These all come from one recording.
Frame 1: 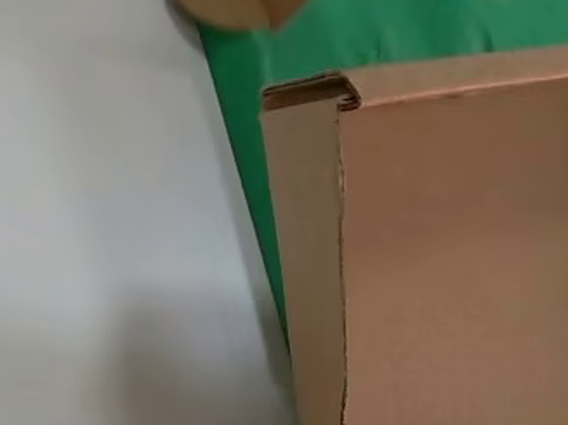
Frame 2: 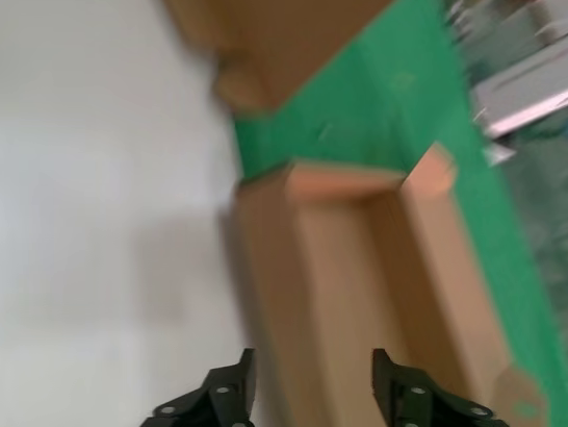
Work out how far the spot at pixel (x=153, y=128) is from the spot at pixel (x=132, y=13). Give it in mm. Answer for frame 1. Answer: 60 millimetres
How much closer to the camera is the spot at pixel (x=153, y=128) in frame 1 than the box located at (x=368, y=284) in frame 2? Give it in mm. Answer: 85 millimetres
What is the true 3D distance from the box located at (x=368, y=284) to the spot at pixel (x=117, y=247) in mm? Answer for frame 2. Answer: 228 millimetres
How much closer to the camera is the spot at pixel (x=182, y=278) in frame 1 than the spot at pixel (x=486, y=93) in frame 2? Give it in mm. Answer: 1917 millimetres
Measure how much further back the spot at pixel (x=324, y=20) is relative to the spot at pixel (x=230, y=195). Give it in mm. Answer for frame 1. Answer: 78 millimetres
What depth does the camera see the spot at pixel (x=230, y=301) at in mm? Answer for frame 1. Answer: 289 millimetres
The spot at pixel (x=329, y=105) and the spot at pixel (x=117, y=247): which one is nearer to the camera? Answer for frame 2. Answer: The spot at pixel (x=117, y=247)
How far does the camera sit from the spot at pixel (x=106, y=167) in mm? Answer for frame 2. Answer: 273 millimetres
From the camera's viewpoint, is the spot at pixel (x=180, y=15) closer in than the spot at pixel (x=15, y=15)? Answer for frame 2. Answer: No
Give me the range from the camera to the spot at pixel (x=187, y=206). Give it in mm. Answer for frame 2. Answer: 303 millimetres
